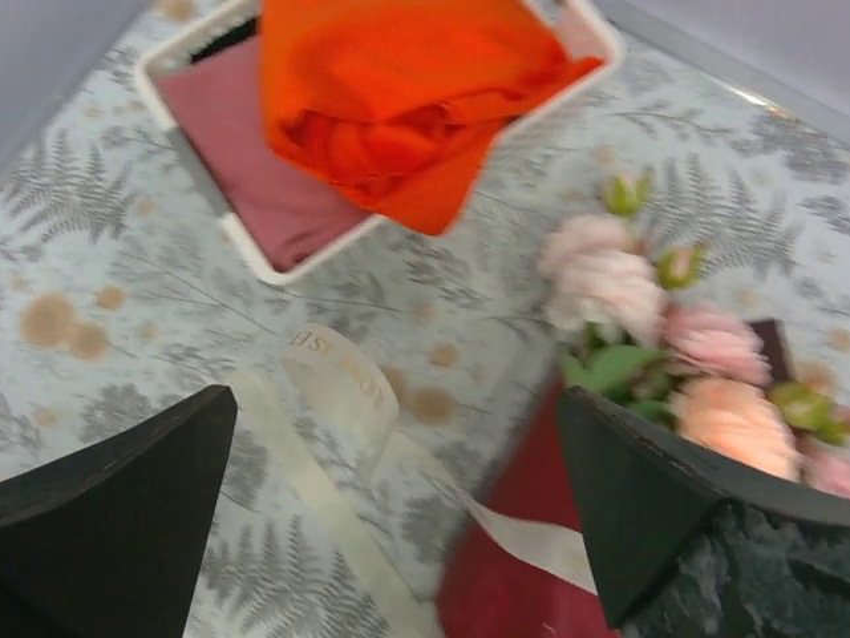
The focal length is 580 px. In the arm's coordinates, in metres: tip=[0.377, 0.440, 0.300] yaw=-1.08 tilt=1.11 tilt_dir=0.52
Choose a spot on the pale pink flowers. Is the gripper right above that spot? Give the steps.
Pale pink flowers: at (652, 313)
Going straight down, the gripper lands at: (423, 438)
Offset right in the image ≈ 0.141 m
Offset up in the image ≈ 0.070 m
Image right, in the arm's axes = (cos(yaw), sin(yaw)) = (cos(-1.08), sin(-1.08)) = (0.471, -0.882)
Image up, in the arm's axes = (-sin(yaw), cos(yaw)) = (0.882, 0.471)
Move = offset right × image right + offset up × image up = 0.141 × (0.471, -0.882) + 0.070 × (0.882, 0.471) = (0.128, -0.091) m
Goal = tip + move = (0.377, 0.440) + (0.128, -0.091) = (0.505, 0.349) m
Distance to move = √(0.128² + (-0.091)²) = 0.157 m
Lined up (within 0.02 m)? 0.157 ≥ 0.02, so no
